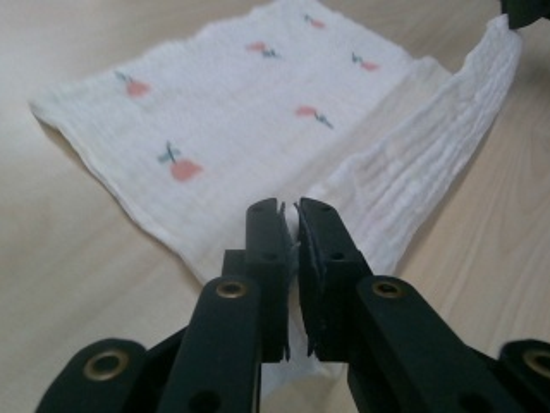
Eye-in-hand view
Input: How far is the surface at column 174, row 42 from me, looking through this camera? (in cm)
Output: Approx. 27.7cm
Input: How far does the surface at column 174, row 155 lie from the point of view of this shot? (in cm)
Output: Approx. 20.1cm
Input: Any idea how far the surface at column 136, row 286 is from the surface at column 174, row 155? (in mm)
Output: Approx. 80mm
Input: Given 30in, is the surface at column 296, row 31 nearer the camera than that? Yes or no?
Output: Yes
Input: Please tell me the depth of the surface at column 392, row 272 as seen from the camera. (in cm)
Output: Approx. 18.0cm
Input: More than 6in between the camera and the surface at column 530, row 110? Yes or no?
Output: Yes
